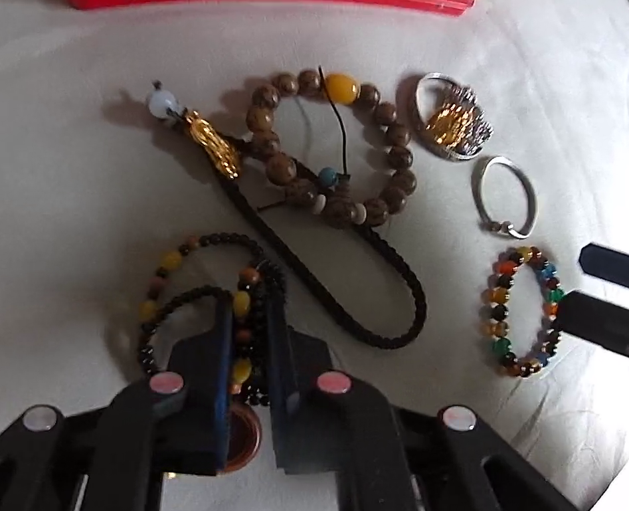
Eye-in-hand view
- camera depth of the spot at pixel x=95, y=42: 14.1 cm
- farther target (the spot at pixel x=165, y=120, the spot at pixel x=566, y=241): the spot at pixel x=566, y=241
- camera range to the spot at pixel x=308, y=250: 15.6 cm
